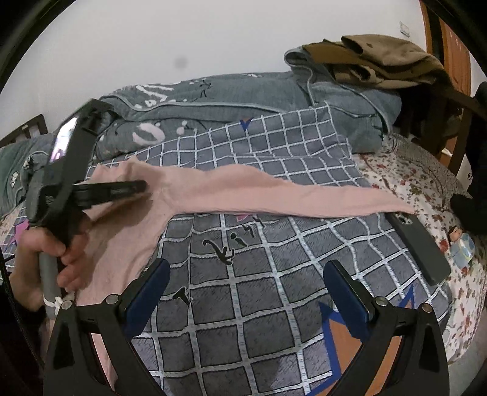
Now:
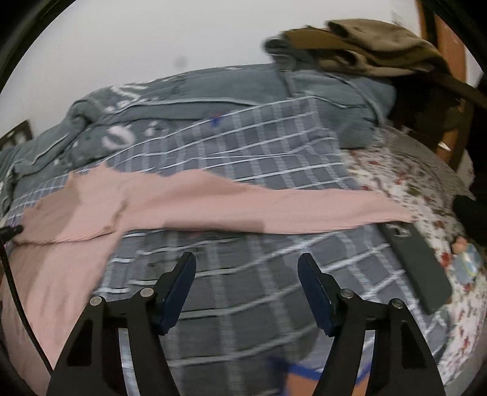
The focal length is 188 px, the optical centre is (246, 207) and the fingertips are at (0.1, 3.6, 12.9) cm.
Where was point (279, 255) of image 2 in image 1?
[312, 232]
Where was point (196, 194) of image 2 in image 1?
[239, 185]
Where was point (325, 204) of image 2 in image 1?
[343, 197]
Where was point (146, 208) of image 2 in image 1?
[189, 196]
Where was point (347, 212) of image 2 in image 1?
[361, 204]
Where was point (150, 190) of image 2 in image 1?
[190, 182]
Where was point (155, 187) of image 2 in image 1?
[195, 179]
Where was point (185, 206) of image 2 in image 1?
[230, 194]
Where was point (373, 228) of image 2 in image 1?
[383, 217]
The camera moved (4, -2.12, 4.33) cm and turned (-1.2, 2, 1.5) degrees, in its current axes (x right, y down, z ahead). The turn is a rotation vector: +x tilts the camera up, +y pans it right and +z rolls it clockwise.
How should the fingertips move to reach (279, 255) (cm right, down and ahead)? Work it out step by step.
Match in image 1: (312, 232)
Lens distortion: small
With the camera's turn undone = (312, 232) rotated by (1.2, -2, -1.5) degrees = (305, 226)
Parallax in y = 226 - 255 = -29 px
Pixels from centre = 226 - 207 = 19 px
Depth = (focal length · move down - pixels from centre · move ahead) / parallax = (188 · (-2.12) - 19 · 4.33) / (-29) = (-398.56 - 82.27) / (-29) = -480.83 / (-29) = 16.6 cm
Right of the camera = (x - centre x) · depth / focal length = (279 - 246) · 16.6 / 188 = 2.9 cm
Down from the camera = (y - centre y) · depth / focal length = (255 - 207) · 16.6 / 188 = 4.2 cm
Offset = (right, down, depth) - fingertips = (2.9, 4.2, 16.6) - (0.1, 3.6, 12.9) = (2.8, 0.6, 3.7) cm
Between the fingers? no
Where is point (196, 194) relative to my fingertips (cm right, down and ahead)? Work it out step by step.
Match in image 1: (239, 185)
Lens distortion: small
With the camera's turn undone = (239, 185) rotated by (1.2, -2, -1.5) degrees = (232, 181)
Parallax in x = 232 - 196 = 36 px
Pixels from centre = 232 - 246 = -14 px
Depth = (focal length · move right - pixels from centre · move ahead) / parallax = (188 · 4 - (-14) · 4.33) / 36 = (752 - (-60.62)) / 36 = 812.62 / 36 = 22.6 cm
Right of the camera ≈ -6.2 cm
Down from the camera ≈ -1.6 cm
Offset = (right, down, depth) - fingertips = (-6.2, -1.6, 22.6) - (0.1, 3.6, 12.9) = (-6.3, -5.2, 9.7) cm
Between the fingers? no
